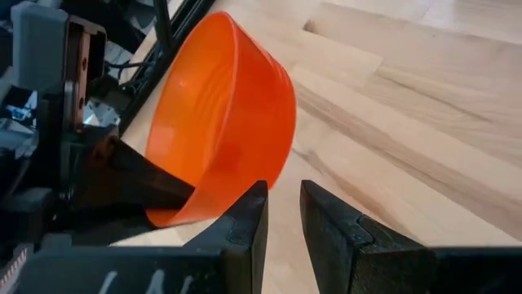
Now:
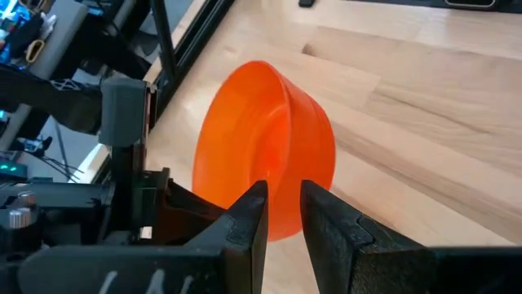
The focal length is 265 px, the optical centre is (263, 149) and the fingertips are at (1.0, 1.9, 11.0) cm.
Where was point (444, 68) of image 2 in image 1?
[448, 51]
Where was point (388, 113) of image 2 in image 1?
[388, 95]
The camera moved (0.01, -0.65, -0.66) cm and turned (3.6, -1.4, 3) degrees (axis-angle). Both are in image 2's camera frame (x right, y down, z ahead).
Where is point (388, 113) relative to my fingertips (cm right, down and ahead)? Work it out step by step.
Match in image 1: (388, 95)
Lens distortion: small
With the camera's turn undone = (388, 95) rotated by (-3.6, 1.4, -3) degrees = (392, 105)
Disparity in y = 105 − 113 = -8 px, too small to triangulate
Estimated depth ≈ 27.3 cm
Right of the camera ≈ 13.0 cm
Down from the camera ≈ -3.8 cm
Offset = (right, down, depth) − fingertips = (13.0, -3.8, 27.3) − (1.0, 1.9, 11.0) = (12.0, -5.7, 16.3) cm
If I closed now, would that point be between the fingertips? no
